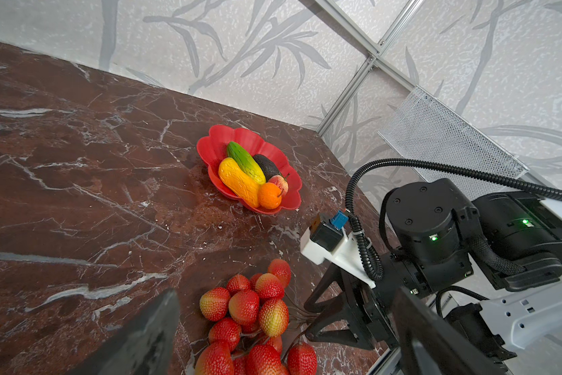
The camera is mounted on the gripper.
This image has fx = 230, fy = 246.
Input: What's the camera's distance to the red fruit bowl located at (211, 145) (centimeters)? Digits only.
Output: 49.5
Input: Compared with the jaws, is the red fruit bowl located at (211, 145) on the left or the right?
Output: left
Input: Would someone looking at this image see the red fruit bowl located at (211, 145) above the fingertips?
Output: yes
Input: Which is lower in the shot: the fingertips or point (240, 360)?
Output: point (240, 360)
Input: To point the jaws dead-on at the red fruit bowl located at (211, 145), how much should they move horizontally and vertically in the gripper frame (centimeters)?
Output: left by 15.6, down by 8.8
